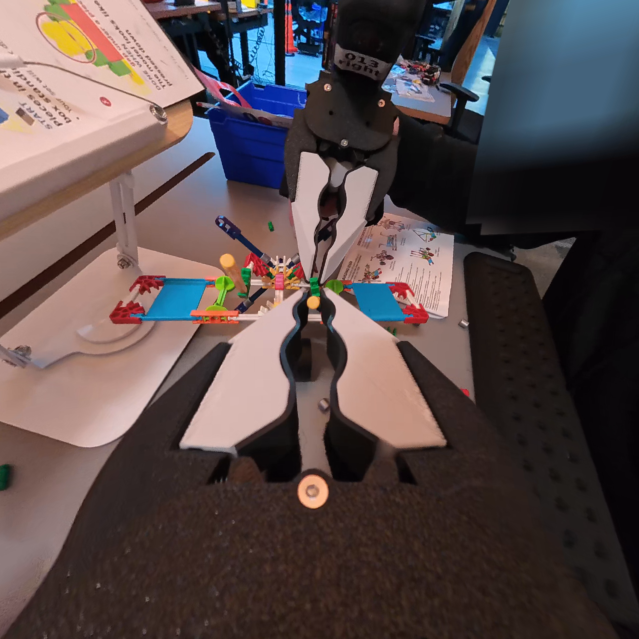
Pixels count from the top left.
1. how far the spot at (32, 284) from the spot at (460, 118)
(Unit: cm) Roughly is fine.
215 cm
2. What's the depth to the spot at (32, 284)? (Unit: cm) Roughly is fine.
31 cm
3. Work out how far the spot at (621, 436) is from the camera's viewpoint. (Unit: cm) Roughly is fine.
23 cm
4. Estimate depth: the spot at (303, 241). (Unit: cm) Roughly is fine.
22 cm
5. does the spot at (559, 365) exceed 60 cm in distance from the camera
no
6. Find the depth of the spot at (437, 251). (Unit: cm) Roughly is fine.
41 cm
